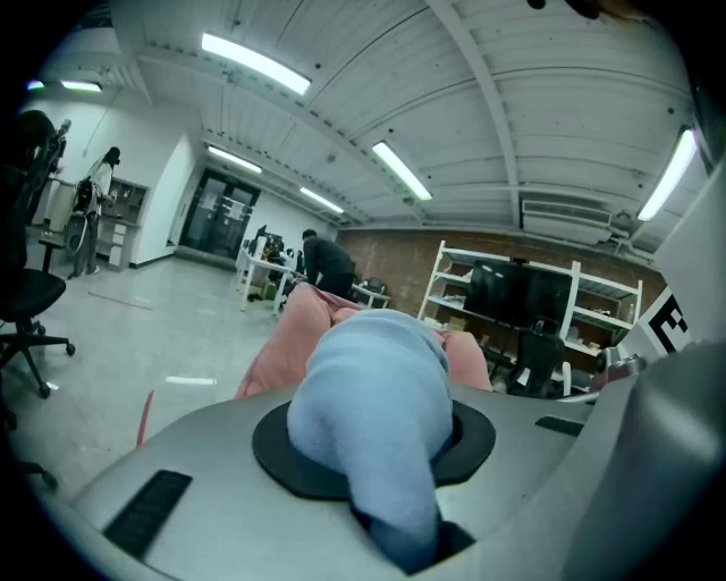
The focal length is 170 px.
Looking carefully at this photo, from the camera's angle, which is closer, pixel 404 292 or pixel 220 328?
pixel 220 328

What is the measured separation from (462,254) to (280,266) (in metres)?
2.752

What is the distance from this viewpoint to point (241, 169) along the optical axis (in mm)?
3331

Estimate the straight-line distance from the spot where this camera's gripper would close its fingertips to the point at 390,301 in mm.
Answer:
3933

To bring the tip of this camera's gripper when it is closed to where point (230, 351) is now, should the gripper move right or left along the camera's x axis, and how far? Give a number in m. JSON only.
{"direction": "left", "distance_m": 1.237}

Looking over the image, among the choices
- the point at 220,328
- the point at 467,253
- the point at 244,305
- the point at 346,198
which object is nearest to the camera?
the point at 220,328

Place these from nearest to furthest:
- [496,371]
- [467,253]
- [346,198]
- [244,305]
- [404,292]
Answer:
1. [496,371]
2. [244,305]
3. [467,253]
4. [404,292]
5. [346,198]

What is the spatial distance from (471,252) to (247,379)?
2823 millimetres

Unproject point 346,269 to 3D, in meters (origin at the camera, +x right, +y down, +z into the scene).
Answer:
(-0.224, -0.212, 1.793)

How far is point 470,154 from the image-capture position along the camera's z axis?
1670mm

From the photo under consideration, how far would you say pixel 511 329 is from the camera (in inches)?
67.74

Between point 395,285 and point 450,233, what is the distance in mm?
1690

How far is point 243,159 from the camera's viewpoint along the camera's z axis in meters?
2.531

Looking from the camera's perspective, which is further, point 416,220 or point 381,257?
point 381,257

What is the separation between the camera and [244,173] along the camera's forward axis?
3476 millimetres

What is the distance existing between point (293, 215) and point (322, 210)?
91.0 cm

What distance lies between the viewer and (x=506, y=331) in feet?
6.371

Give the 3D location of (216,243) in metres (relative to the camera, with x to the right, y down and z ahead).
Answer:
(-4.246, -1.296, 3.804)

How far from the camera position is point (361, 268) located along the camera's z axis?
495.0 centimetres

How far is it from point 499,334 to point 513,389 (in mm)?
930

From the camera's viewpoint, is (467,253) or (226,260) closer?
(467,253)

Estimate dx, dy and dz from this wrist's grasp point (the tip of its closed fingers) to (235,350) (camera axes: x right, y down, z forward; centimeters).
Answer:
(-122.2, 50.3, 118.9)

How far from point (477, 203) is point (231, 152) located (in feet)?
16.399

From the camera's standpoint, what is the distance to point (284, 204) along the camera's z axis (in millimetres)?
4466

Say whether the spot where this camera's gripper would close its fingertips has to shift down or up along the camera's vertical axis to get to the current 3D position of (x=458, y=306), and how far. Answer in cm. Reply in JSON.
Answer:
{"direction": "down", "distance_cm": 19.5}

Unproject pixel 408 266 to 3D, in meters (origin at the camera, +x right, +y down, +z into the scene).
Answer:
(0.944, -0.540, 3.860)

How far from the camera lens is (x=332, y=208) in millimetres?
4289
